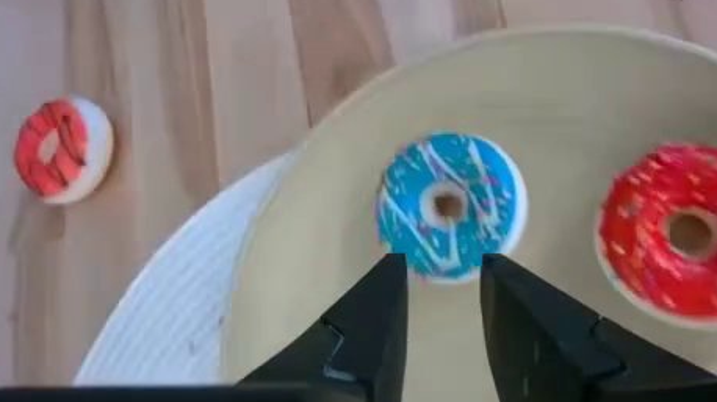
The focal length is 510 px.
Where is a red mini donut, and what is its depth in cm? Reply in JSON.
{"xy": [697, 235], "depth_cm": 13.6}
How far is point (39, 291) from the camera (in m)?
0.24
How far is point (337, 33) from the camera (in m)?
0.21
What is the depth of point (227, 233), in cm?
20.9
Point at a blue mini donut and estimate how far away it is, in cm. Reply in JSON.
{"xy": [450, 226], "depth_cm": 15.8}
